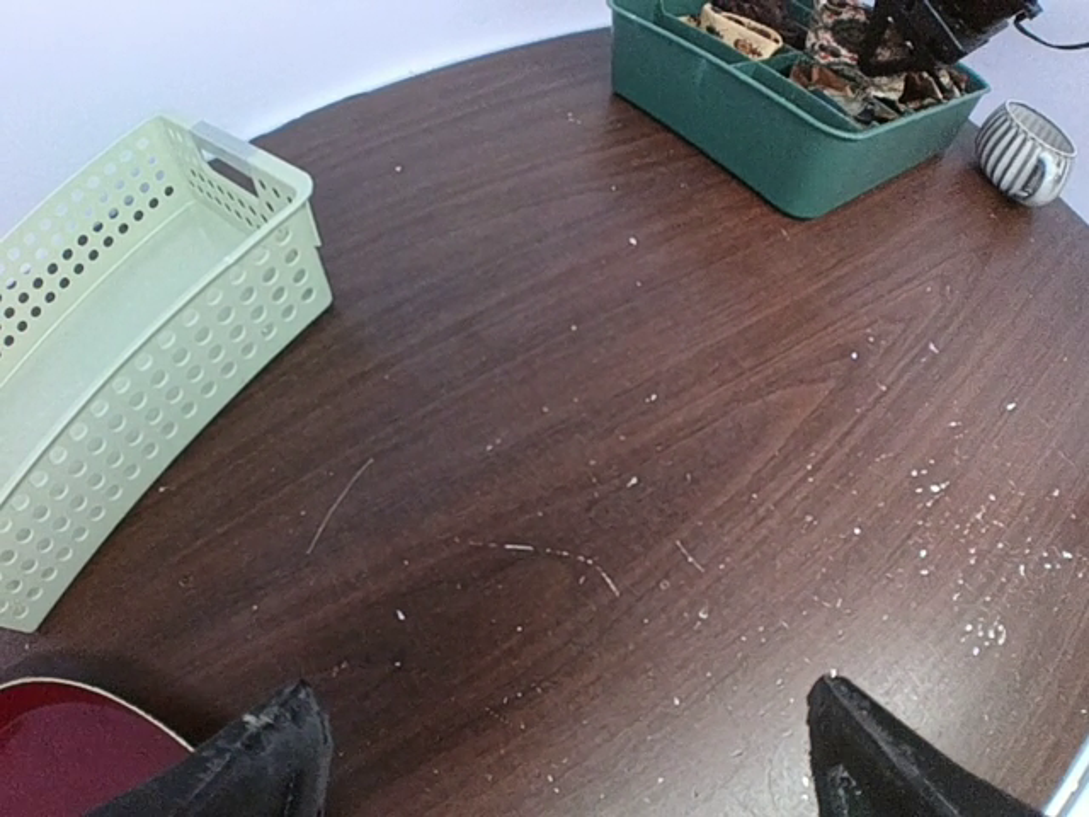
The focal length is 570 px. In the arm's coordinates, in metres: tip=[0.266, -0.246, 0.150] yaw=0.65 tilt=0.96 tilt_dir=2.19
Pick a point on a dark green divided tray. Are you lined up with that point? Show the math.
Dark green divided tray: pixel (800, 152)
Where the gripper would land if lowered straight down: (553, 722)
Offset right in the picture ≈ 0.149 m
Offset up in the picture ≈ 0.301 m
Picture right, in the arm's axes = (cos(yaw), sin(yaw)) = (cos(0.65), sin(0.65)) = (0.796, 0.605)
Picture up, in the arm's axes = (-sin(yaw), cos(yaw)) = (-0.605, 0.796)
Move = offset right × picture right + offset up × picture up = 0.149 × (0.796, 0.605) + 0.301 × (-0.605, 0.796) = (-0.064, 0.330) m
New position = tip + move = (0.266, -0.246) + (-0.064, 0.330) = (0.202, 0.084) m
Length of the move = √((-0.064)² + 0.330²) = 0.336 m
Lined up (within 0.02 m)? 0.336 ≥ 0.02, so no
